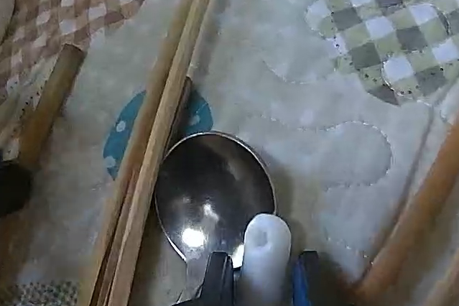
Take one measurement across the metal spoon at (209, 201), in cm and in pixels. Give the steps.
Physical span: about 3.8 cm
Endpoints: (165, 239), (259, 158)
Apparent span = sqrt((259 - 165)^2 + (239 - 158)^2) = 124 px
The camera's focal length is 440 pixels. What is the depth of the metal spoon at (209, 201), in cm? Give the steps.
Distance from the camera = focal length * physical span / apparent span = 440 * 3.8 / 124 = 13.5 cm
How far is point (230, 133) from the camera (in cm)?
14.3
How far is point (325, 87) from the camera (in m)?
0.139
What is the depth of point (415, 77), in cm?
13.2
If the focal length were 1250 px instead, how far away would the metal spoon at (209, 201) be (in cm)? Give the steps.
Distance from the camera = focal length * physical span / apparent span = 1250 * 3.8 / 124 = 38.3 cm
